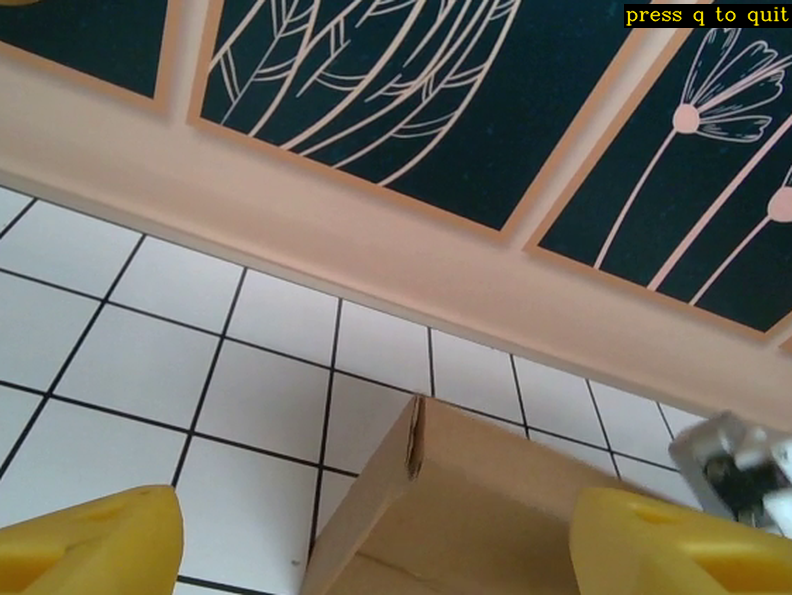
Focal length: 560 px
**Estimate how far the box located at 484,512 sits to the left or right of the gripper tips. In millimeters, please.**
right by 59

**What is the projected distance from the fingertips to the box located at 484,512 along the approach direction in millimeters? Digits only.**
147

